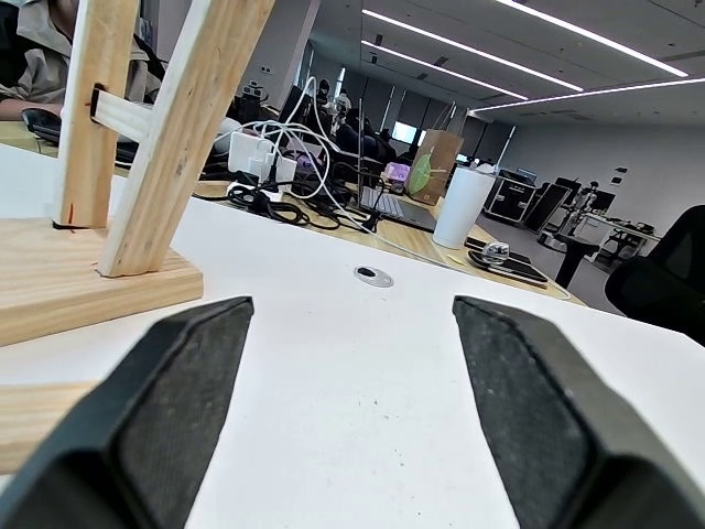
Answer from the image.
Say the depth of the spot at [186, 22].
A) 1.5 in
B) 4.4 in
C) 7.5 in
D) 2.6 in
C
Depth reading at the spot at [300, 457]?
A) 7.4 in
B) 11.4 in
A
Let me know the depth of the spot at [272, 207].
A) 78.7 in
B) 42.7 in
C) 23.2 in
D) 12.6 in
C
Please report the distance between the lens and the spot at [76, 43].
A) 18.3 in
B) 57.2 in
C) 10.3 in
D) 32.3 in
C
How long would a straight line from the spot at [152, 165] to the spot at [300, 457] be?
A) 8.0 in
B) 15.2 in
A
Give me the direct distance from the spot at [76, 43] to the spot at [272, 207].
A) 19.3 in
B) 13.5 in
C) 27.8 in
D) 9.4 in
B
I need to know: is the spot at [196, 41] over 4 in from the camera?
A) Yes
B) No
A
